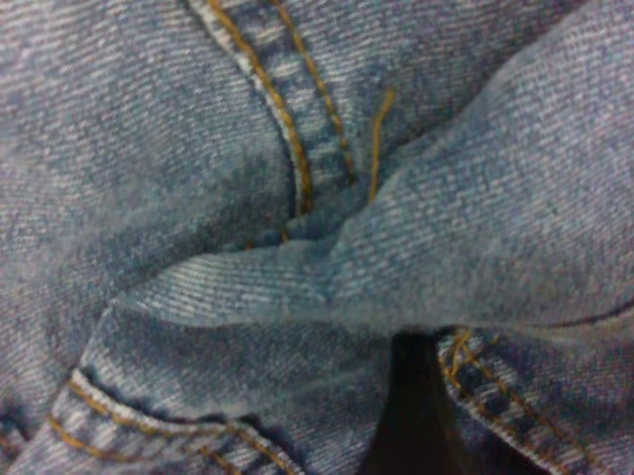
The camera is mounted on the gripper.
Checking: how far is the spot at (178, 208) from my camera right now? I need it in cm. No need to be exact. Around 11 cm.
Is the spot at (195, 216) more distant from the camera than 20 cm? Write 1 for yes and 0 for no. 0
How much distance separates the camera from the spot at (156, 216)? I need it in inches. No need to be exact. Looks like 4 in.
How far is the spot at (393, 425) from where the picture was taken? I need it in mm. Around 92 mm.
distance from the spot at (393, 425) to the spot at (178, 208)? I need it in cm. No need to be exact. Roughly 6 cm.
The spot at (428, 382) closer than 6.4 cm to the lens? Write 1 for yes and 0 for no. 0
